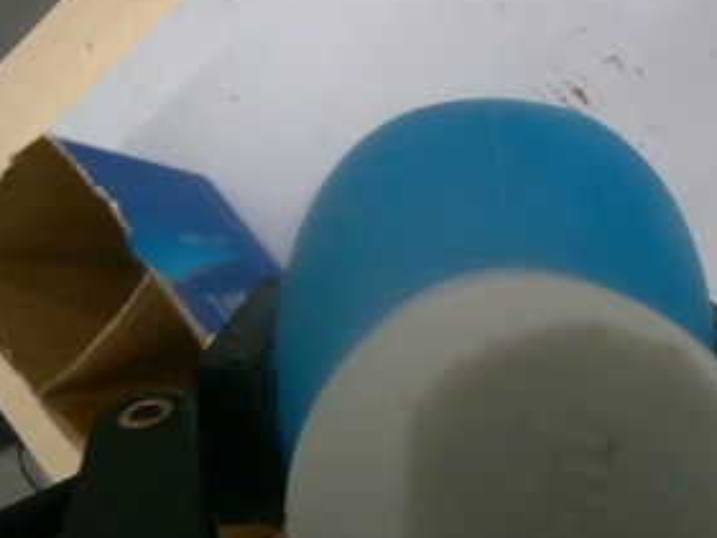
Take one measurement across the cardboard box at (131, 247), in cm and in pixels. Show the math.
True size ≈ 17.9 cm
Edges: (0, 351), (210, 185)
Size in the image = sqrt((210 - 0)^2 + (351 - 185)^2) = 268 px
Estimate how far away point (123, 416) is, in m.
0.071
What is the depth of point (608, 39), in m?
0.397
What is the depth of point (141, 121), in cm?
45.3
